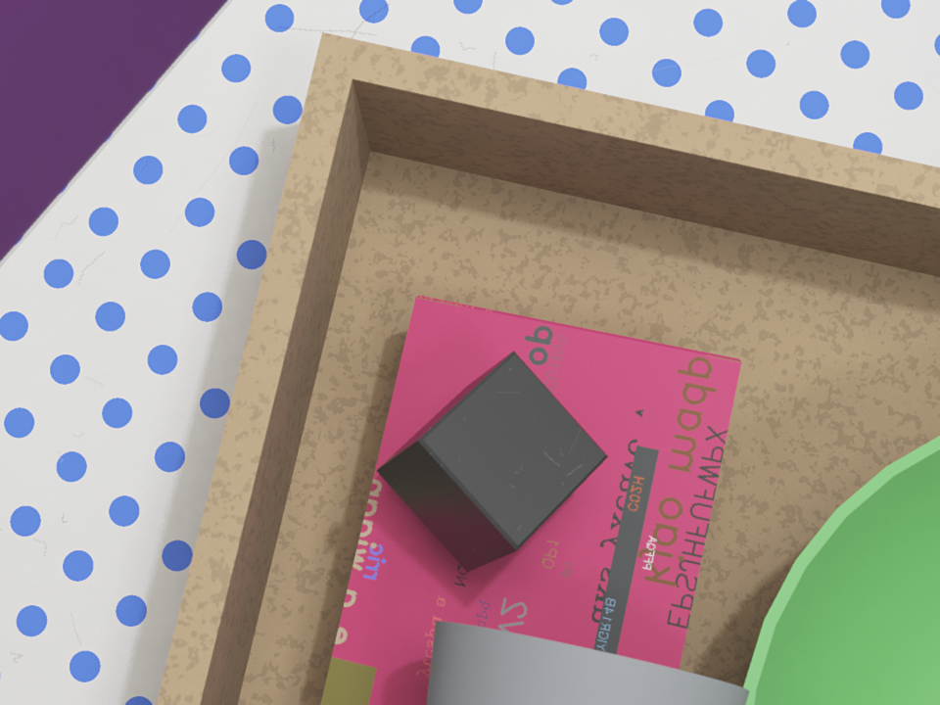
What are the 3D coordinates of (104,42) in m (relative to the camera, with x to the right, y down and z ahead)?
(-0.339, -0.288, 1.345)

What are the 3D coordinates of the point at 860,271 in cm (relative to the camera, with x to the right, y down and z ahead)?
(11.9, -2.5, 44.3)

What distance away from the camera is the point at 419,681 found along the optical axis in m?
0.387

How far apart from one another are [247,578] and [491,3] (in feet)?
0.640

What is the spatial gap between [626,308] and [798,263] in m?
0.055

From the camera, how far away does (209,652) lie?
0.357m

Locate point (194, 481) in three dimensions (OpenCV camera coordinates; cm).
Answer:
(-8.3, 3.9, 43.7)

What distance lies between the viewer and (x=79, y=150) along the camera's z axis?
1332 mm

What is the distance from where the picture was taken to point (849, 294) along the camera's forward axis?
0.442 metres

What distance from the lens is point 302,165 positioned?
0.372 metres

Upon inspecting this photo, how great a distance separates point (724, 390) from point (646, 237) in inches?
2.92

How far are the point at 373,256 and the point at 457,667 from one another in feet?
0.519

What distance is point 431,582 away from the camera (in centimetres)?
39.0

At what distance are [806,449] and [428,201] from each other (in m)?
0.137

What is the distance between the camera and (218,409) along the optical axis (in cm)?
44.0

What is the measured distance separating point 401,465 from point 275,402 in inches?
1.47

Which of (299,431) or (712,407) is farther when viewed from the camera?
(299,431)

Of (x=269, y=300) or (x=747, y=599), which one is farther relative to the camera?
(x=747, y=599)

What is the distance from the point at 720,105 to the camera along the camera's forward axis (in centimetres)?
45.2

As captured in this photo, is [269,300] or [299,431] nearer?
[269,300]

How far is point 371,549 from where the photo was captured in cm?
39.4
